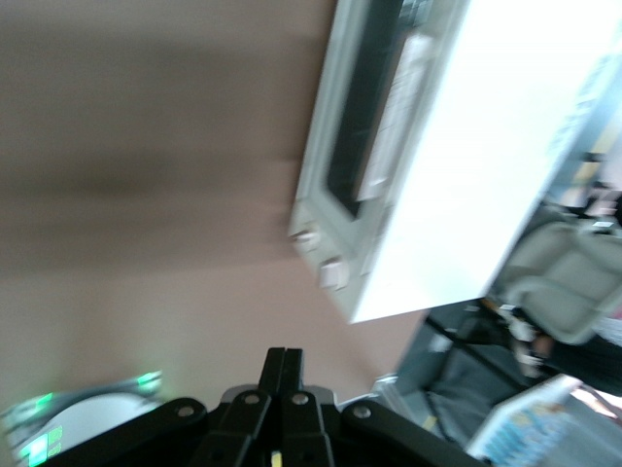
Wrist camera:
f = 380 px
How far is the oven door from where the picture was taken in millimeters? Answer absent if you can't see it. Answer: 376
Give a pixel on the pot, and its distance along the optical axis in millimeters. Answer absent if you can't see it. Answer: absent
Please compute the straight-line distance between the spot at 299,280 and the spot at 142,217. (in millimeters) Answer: 276
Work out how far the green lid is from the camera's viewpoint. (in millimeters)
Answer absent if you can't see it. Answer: absent
